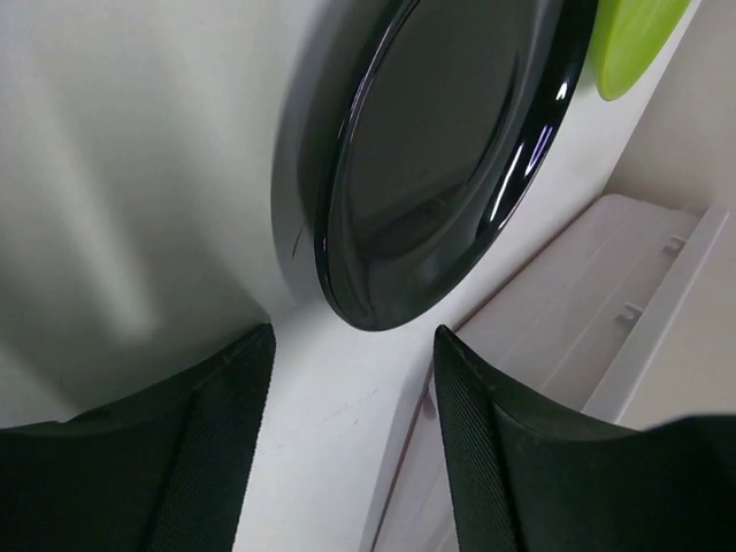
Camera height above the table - 0.08 m
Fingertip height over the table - 0.02 m
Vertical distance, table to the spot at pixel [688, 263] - 0.10 m
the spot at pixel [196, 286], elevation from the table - 0.00 m
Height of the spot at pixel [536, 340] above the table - 0.05 m
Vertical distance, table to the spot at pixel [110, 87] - 0.00 m
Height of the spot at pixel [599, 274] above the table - 0.06 m
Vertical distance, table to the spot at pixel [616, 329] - 0.09 m
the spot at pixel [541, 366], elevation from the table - 0.06 m
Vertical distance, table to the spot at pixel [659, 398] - 0.13 m
